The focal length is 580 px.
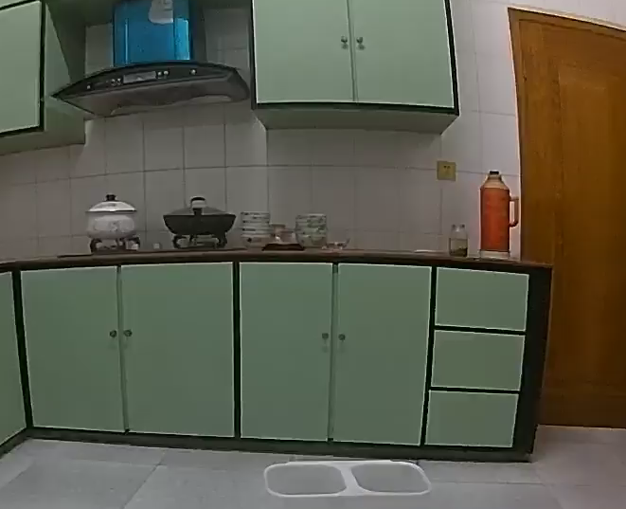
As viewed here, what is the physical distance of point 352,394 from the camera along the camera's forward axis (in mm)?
2175

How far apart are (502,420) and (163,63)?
6.369 ft

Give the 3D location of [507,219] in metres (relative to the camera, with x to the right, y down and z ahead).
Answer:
(0.787, -0.173, 2.282)

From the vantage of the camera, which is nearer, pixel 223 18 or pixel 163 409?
pixel 163 409

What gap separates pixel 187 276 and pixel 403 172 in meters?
1.125

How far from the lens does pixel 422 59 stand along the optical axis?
2.214 metres

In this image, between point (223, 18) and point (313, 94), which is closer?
point (313, 94)

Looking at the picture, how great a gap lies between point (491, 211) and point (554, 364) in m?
0.918

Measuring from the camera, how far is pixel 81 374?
223.0cm

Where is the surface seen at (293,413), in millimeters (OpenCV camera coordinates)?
(-73, 614, 2192)

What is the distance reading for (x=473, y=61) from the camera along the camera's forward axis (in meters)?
2.648

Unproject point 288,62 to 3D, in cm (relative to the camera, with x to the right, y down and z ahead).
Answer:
(-7.2, -77.4, 223.9)

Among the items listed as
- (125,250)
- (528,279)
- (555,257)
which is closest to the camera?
(528,279)

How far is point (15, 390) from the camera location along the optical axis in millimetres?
2151

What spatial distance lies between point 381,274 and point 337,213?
61.7 cm

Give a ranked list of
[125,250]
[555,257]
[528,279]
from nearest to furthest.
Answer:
[528,279] < [125,250] < [555,257]

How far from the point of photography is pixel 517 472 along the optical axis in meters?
2.065

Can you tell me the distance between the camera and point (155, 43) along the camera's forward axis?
2412 millimetres

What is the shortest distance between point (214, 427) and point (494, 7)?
94.32 inches

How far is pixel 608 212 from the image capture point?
264.5 centimetres

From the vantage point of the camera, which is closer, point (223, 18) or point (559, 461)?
point (559, 461)

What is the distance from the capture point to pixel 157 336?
220.5 cm

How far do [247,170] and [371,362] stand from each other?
1.097 m
